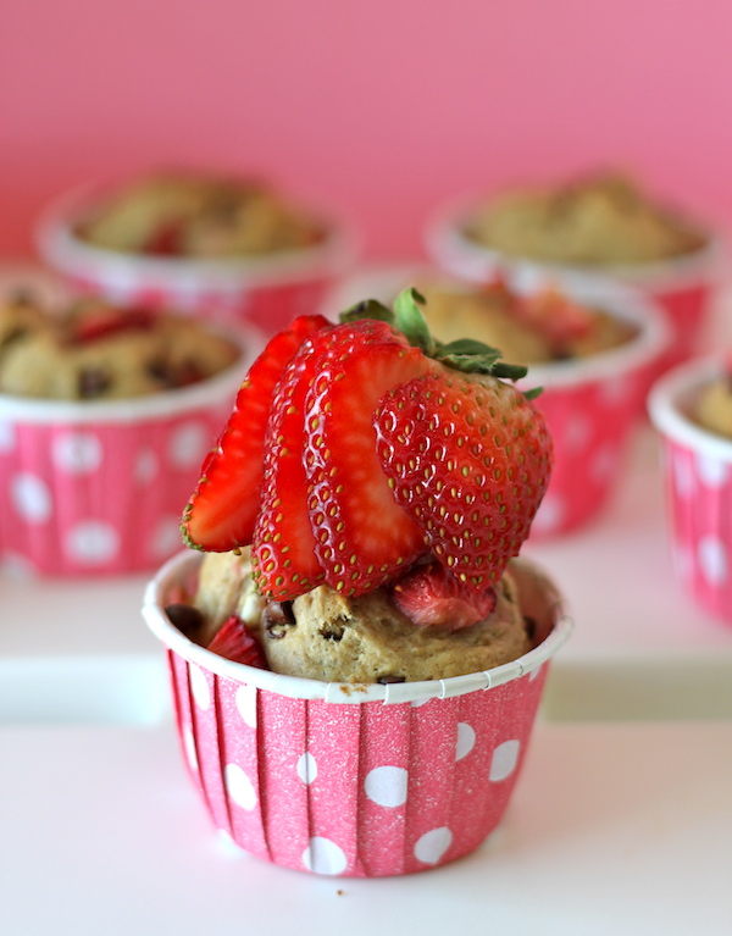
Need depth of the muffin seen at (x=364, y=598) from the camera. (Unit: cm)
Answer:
The camera is 27 centimeters from the muffin seen at (x=364, y=598).
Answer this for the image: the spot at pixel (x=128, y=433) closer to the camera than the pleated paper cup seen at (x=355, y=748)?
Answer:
No.
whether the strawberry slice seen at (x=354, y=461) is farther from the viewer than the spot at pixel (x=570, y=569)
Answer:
No.
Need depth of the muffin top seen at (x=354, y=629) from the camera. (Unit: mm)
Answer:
It's about 271 millimeters away.
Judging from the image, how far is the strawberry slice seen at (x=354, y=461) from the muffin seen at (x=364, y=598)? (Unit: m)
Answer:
Roughly 0.02 meters in a straight line.
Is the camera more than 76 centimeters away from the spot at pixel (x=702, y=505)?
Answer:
No.
